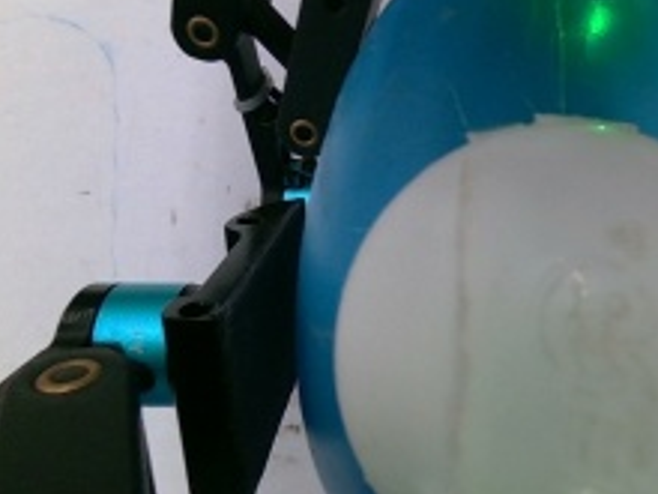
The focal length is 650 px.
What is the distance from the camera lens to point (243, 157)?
273mm

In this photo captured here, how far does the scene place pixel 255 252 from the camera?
94 millimetres

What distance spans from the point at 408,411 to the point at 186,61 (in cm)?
24.9

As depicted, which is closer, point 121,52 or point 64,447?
point 64,447

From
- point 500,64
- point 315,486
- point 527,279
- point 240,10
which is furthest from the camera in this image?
point 315,486

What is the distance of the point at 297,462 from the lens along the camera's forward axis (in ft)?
0.856

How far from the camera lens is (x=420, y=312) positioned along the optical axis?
0.060 metres

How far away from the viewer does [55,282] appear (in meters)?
0.288

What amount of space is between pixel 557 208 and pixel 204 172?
0.761 feet

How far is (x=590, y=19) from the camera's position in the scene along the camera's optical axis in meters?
0.079

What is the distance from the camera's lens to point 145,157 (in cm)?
28.3

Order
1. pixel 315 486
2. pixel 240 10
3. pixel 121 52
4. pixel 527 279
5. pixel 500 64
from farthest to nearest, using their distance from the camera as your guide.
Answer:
pixel 121 52 > pixel 315 486 > pixel 240 10 > pixel 500 64 > pixel 527 279

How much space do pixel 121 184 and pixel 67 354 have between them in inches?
8.39

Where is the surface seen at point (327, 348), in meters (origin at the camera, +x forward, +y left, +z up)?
(0.086, 0.000, -0.013)

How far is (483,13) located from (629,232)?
0.041 meters

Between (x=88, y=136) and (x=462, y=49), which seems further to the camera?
(x=88, y=136)

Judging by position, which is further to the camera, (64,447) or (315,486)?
(315,486)

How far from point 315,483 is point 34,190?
0.168m

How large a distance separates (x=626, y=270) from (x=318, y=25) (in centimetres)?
10.4

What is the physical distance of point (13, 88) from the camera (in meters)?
0.299

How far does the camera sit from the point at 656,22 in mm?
80

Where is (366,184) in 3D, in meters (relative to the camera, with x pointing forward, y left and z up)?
(0.083, -0.005, 0.008)

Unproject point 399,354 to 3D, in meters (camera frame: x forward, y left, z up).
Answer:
(0.061, -0.007, -0.010)
